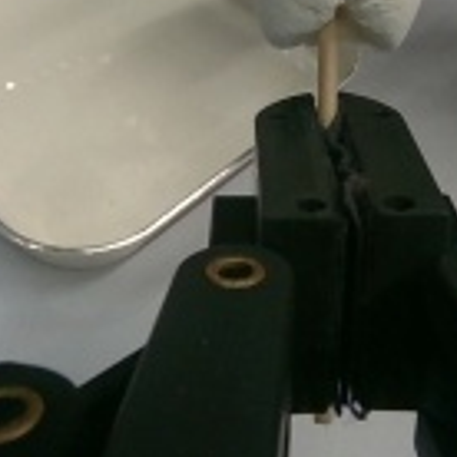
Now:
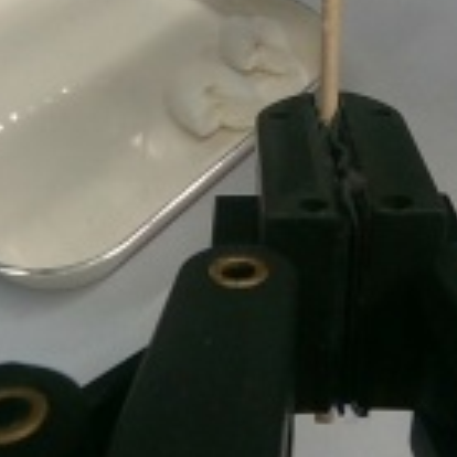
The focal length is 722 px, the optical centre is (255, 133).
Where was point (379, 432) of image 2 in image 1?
[381, 432]
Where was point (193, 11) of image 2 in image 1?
[215, 2]
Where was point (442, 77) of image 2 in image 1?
[456, 87]
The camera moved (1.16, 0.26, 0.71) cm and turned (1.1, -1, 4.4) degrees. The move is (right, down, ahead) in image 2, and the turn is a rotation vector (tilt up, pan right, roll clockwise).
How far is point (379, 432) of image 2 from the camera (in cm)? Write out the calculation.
Same point in image 1: (381, 432)
Lens distortion: small
With the camera's turn undone = (381, 432) rotated by (-1.1, 1, -4.4) degrees = (418, 438)
Parallax in x = 418 - 379 = 39 px
Pixels from centre = 418 - 255 = 163 px
Depth = (focal length × move right - pixels from centre × move ahead) / parallax = (722 × 1.16 - 163 × 0.71) / 39 = (837.52 - 115.73) / 39 = 721.79 / 39 = 18.5 cm
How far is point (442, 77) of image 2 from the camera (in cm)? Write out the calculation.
Same point in image 1: (456, 87)
Lens distortion: small
With the camera's turn undone = (456, 87) rotated by (-1.1, 1, -4.4) degrees = (466, 85)
Parallax in x = 466 - 442 = 24 px
Pixels from centre = 466 - 255 = 211 px
Depth = (focal length × move right - pixels from centre × move ahead) / parallax = (722 × 1.16 - 211 × 0.71) / 24 = (837.52 - 149.81) / 24 = 687.71 / 24 = 28.7 cm
